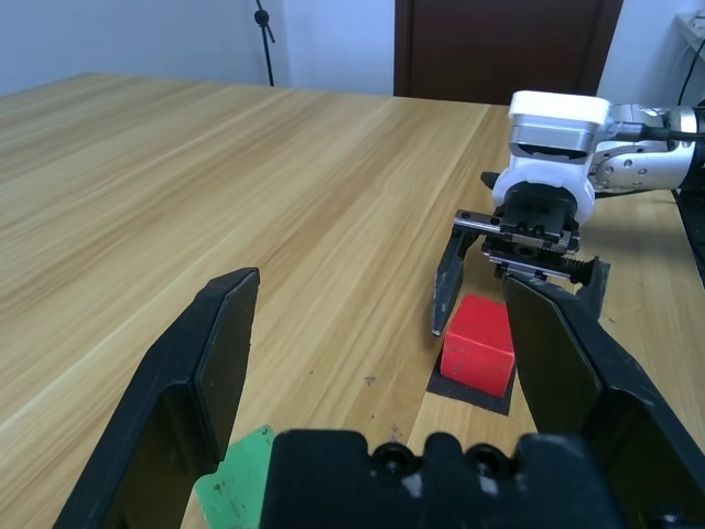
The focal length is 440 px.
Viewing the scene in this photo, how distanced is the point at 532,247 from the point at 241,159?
425 mm

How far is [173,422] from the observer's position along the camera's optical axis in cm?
7.7

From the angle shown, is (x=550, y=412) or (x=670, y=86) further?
(x=670, y=86)

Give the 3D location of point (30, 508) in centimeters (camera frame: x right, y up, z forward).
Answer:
(-16.1, -12.1, 21.7)

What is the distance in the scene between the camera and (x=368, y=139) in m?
0.623

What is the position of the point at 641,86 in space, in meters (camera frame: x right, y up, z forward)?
(1.146, 0.713, 1.661)

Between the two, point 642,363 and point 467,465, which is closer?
point 467,465

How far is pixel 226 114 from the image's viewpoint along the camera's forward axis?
2.504ft

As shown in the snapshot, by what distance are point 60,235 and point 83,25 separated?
3.539 feet

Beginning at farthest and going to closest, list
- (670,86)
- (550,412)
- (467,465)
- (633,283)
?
1. (670,86)
2. (633,283)
3. (550,412)
4. (467,465)

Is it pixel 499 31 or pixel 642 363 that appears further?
pixel 499 31

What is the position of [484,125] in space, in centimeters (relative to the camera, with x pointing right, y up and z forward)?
(20.3, 21.6, 64.5)

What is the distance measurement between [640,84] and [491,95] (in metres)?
0.558

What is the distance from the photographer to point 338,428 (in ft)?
0.822

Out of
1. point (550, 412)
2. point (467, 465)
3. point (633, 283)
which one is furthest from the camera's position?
point (633, 283)

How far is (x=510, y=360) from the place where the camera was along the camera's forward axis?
242 millimetres

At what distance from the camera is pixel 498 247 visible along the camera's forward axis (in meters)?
0.299

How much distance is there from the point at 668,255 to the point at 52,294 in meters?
0.523

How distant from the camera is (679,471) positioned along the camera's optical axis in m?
0.063

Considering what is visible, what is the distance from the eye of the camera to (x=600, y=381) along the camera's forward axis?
76 millimetres

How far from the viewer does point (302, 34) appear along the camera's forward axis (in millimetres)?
2232

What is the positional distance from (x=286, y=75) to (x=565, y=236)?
237.0 centimetres

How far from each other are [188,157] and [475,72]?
63.18 inches
